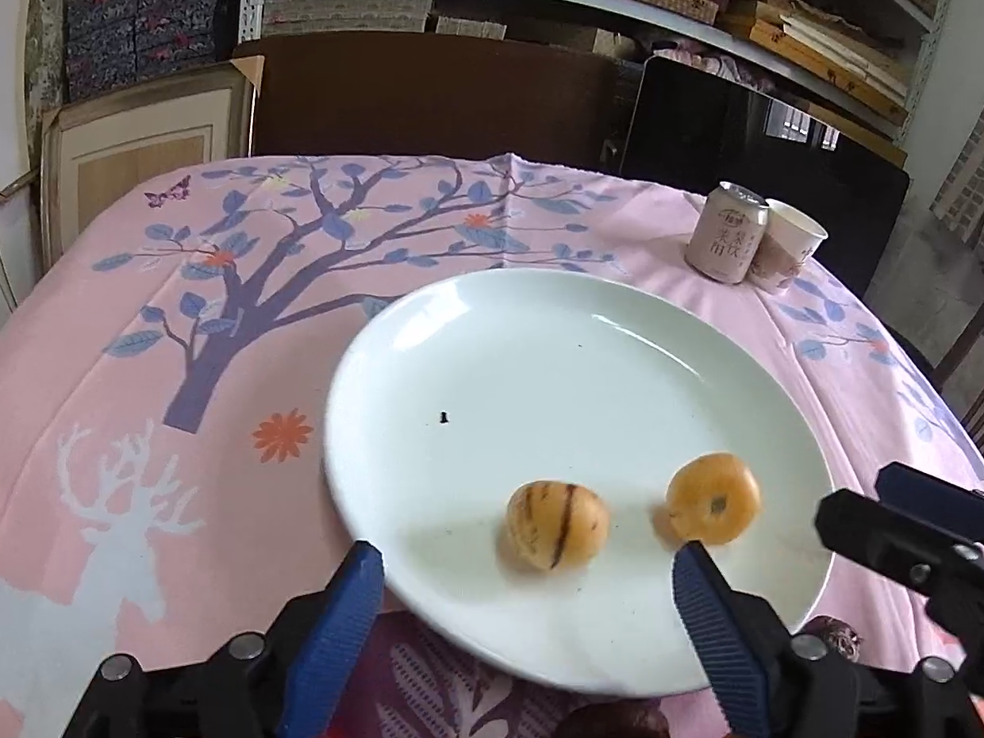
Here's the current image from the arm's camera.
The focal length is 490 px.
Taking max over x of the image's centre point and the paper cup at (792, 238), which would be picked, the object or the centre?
the object
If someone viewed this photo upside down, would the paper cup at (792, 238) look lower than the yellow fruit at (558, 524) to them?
yes
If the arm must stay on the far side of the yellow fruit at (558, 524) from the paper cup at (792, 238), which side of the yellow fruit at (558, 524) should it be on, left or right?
left
